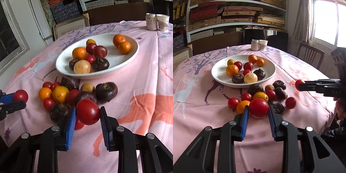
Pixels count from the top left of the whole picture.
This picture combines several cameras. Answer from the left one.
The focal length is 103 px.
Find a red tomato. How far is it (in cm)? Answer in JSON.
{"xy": [88, 111], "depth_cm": 11.4}
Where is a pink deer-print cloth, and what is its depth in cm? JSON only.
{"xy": [171, 95], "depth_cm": 14.4}
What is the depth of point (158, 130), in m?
0.111
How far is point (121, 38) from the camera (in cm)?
28.6
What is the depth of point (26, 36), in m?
1.177
